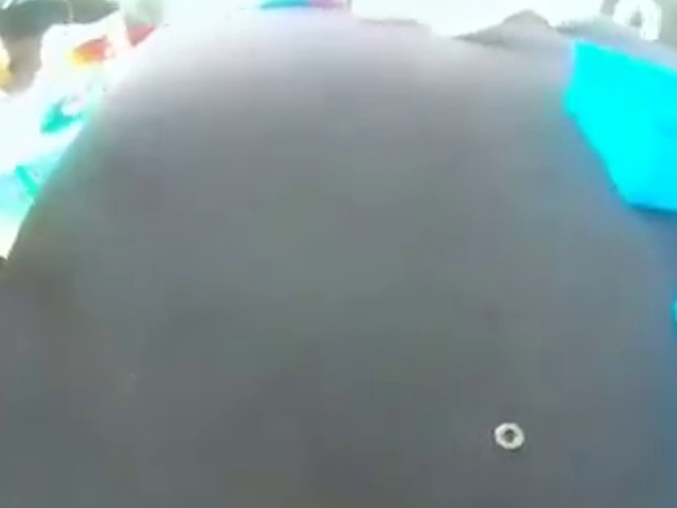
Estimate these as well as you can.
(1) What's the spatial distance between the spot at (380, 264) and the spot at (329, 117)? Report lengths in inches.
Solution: about 4.6 in
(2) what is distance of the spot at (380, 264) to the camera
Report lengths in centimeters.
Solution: about 17.7 cm
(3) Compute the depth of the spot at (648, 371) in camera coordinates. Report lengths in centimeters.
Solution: about 13.8 cm
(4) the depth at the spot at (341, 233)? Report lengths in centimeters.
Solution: about 18.9 cm
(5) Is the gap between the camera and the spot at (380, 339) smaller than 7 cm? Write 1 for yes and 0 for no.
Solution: 0
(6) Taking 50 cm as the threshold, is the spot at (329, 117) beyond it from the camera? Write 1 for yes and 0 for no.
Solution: 0
